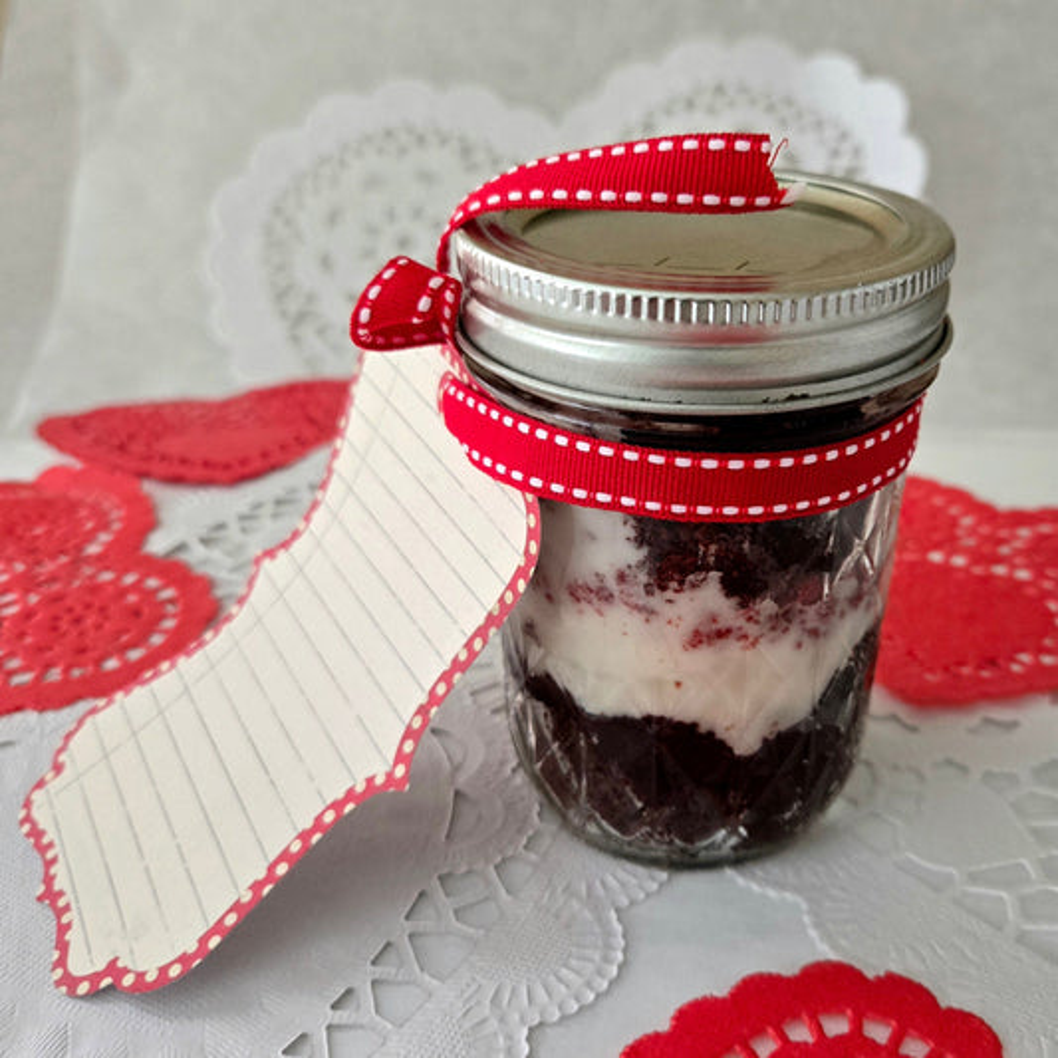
The estimate for the length of the glass jar at 703,606 is 9.6 centimetres.
Tip to tip, the silver metal lid at 711,302 measures about 6.9 centimetres.
